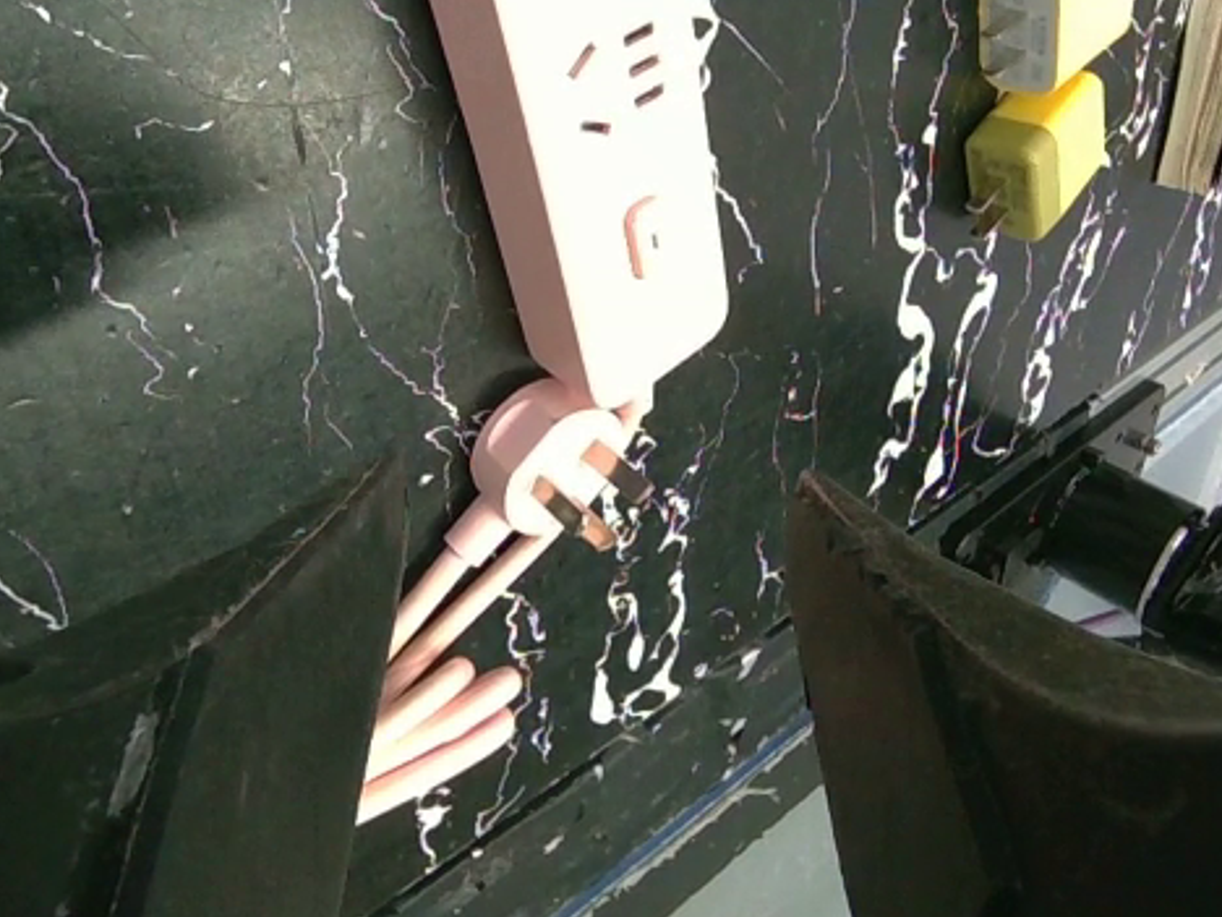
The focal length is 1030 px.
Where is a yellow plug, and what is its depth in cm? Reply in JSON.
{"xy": [1035, 152], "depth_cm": 32.3}
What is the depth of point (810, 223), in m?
0.30
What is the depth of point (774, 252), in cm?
29.5
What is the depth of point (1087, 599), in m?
0.51
